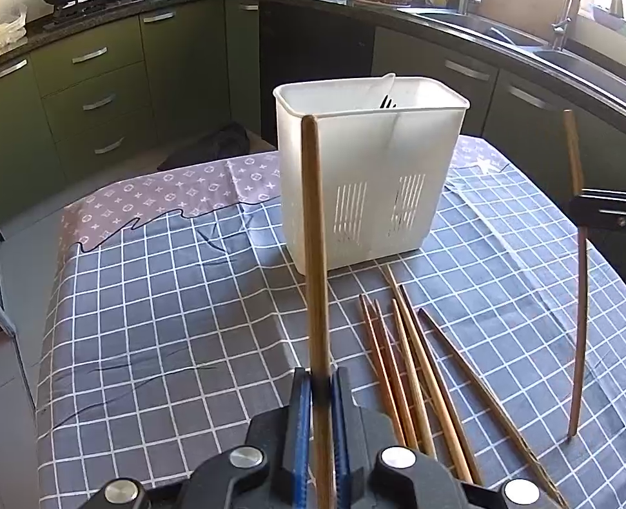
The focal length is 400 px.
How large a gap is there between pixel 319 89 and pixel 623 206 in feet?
0.755

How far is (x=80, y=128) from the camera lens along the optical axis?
1.423m

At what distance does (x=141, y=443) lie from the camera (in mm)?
239

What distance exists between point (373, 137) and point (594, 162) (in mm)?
730

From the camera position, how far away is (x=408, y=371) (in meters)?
0.285

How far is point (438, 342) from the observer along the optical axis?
30.9cm

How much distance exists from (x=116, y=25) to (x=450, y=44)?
1253mm

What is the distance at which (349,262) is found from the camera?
362 mm

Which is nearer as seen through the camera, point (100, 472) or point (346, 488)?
point (346, 488)

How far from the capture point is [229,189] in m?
0.449

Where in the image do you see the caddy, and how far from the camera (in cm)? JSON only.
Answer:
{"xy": [369, 178], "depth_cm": 29.5}

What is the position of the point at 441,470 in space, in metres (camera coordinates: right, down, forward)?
(0.027, 0.044, 0.070)

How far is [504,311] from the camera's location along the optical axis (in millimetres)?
334

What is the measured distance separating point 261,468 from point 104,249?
0.372 metres

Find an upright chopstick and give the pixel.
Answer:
(317, 275)

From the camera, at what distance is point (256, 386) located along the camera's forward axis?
0.912 ft

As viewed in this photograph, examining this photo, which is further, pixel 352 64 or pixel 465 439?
pixel 352 64

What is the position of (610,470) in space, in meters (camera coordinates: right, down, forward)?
(0.241, 0.169, 0.216)

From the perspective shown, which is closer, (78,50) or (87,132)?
(78,50)
